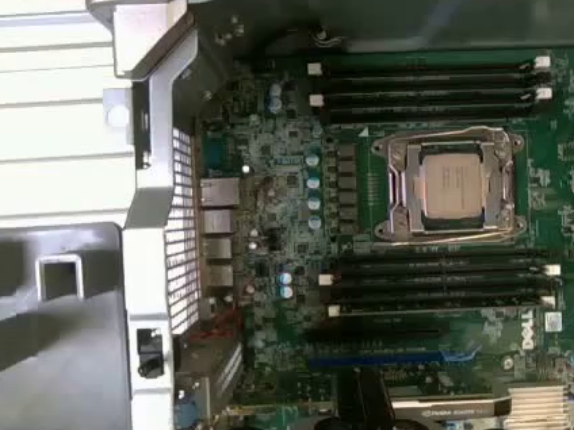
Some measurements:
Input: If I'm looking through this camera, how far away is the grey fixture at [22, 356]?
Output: Approx. 36.5 centimeters.
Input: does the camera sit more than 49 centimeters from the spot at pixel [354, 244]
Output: No.
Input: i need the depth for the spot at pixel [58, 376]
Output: Approx. 38.2 centimeters.
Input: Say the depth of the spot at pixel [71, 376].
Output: Approx. 38.2 centimeters.
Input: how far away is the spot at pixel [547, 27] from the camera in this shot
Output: Approx. 31.2 centimeters.
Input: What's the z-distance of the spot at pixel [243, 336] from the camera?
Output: Approx. 35.9 centimeters.
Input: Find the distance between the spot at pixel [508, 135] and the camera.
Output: Approx. 35.0 centimeters.
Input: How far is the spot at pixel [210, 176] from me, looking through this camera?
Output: Approx. 34.9 centimeters.
